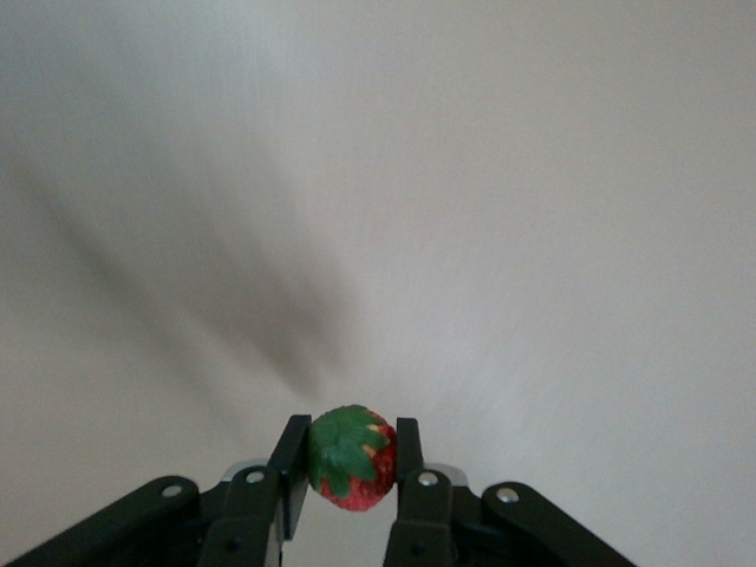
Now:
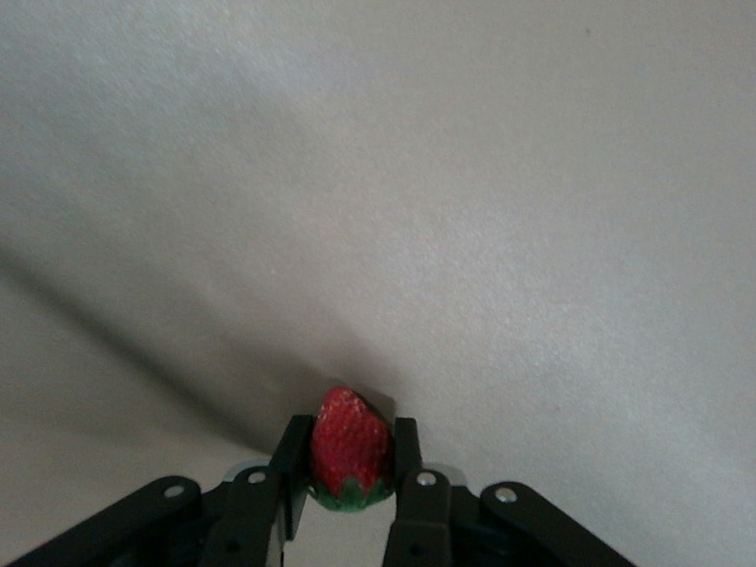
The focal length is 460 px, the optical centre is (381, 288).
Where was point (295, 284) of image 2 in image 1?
[293, 394]
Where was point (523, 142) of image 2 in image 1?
[473, 336]
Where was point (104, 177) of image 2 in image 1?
[183, 295]
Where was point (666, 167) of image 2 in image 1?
[565, 373]
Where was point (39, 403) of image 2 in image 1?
[90, 434]
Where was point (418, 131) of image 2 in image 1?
[404, 314]
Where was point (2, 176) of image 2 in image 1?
[116, 279]
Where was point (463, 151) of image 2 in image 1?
[430, 333]
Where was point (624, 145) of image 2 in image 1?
[540, 353]
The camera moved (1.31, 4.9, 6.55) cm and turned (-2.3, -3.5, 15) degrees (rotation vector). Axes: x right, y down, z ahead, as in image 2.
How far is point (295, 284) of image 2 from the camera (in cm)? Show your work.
Same point in image 1: (293, 394)
Lens distortion: small
Without the rotation = (293, 394) rotated by (2.3, 3.5, -15) degrees = (350, 389)
Shift in y = 389 - 284 = 105 px
Pixels from centre = 389 - 288 = 101 px
Depth = (focal length * move down - pixels from centre * move ahead) / shift = (460 * 4.9 - 101 * 6.55) / 105 = (2254 - 661.55) / 105 = 1592.45 / 105 = 15.2 cm
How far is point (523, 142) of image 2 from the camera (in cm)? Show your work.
Same point in image 1: (473, 336)
Lens distortion: small
Without the rotation = (473, 336) rotated by (2.3, 3.5, -15) degrees = (509, 289)
Shift in y = 289 - 142 = 147 px
Pixels from centre = 289 - 288 = 1 px
Depth = (focal length * move down - pixels from centre * move ahead) / shift = (460 * 4.9 - 1 * 6.55) / 147 = (2254 - 6.55) / 147 = 2247.45 / 147 = 15.3 cm
